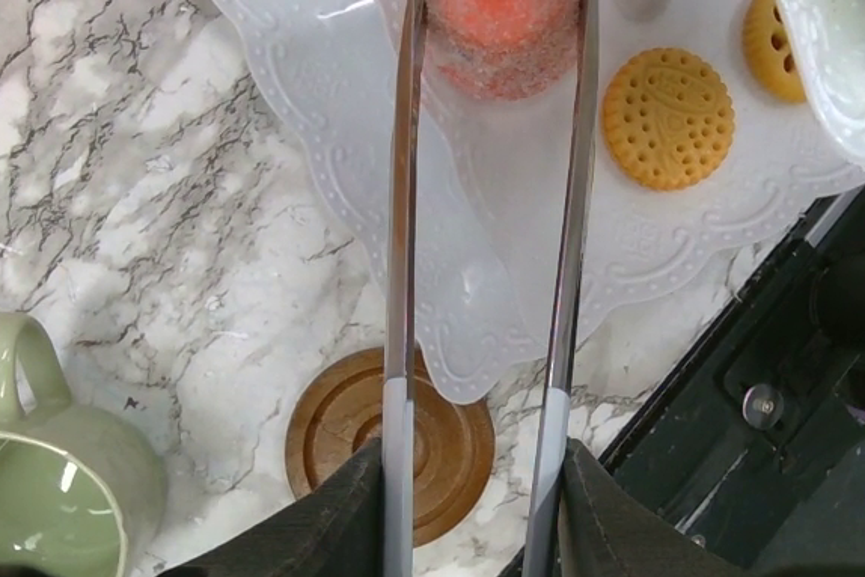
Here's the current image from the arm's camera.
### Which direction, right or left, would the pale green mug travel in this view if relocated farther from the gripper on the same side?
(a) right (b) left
b

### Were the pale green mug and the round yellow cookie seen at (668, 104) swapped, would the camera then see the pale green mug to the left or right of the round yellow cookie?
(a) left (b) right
b

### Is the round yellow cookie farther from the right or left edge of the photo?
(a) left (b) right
a

